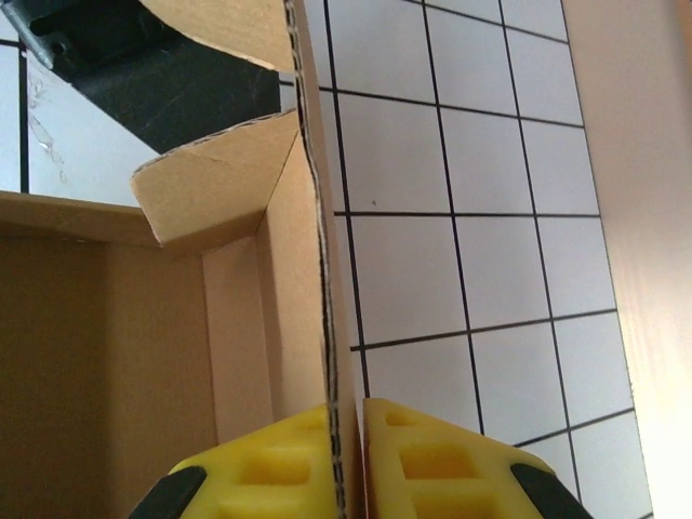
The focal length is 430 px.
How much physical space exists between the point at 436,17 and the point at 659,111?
0.747 feet

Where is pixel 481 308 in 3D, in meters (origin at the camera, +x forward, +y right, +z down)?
(0.364, 0.116, 0.038)

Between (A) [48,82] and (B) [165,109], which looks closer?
(B) [165,109]

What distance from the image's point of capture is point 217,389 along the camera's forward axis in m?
0.250

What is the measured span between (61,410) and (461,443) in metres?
0.220

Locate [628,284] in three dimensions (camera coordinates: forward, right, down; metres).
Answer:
(0.429, 0.287, 0.021)

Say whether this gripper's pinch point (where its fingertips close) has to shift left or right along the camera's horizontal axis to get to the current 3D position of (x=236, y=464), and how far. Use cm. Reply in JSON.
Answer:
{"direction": "left", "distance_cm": 1.9}

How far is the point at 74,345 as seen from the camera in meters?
0.220

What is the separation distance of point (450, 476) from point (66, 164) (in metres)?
0.270

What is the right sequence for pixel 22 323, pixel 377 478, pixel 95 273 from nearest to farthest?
pixel 377 478
pixel 22 323
pixel 95 273

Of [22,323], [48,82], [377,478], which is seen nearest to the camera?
[377,478]

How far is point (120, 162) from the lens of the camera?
0.260m

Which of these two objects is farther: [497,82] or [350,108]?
[497,82]

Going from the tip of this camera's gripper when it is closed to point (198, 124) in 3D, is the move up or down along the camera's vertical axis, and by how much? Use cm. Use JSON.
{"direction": "up", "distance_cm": 7.7}

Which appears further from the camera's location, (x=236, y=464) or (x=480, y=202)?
(x=480, y=202)

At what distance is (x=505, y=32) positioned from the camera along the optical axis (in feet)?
1.419

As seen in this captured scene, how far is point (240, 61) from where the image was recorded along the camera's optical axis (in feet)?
0.413

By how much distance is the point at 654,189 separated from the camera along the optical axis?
1.323ft

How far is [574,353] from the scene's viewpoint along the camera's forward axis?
1.322 feet

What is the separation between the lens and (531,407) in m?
0.370

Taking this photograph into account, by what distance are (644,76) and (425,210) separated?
0.266m

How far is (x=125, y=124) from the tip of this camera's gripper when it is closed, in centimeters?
10.0

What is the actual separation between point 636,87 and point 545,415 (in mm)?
329

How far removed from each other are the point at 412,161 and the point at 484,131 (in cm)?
9.4

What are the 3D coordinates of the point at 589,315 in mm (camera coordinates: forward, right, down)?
(420, 242, 51)

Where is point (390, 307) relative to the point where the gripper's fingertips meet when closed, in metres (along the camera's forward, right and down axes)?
(0.233, 0.032, -0.001)

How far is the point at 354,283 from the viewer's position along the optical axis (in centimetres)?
31.6
